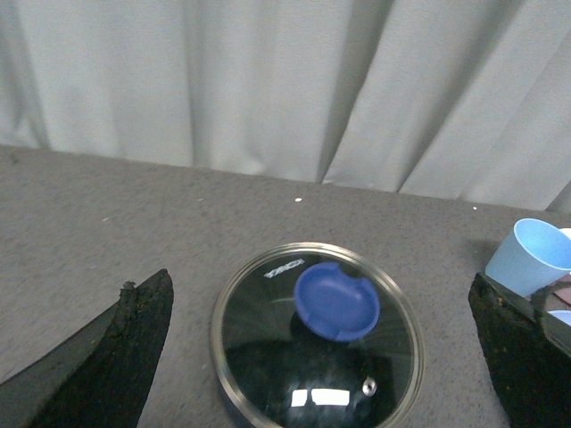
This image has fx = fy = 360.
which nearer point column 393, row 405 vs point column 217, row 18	Point column 393, row 405.
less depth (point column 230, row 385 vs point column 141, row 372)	Point column 141, row 372.
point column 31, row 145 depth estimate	48 cm.
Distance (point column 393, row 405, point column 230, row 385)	12 cm.
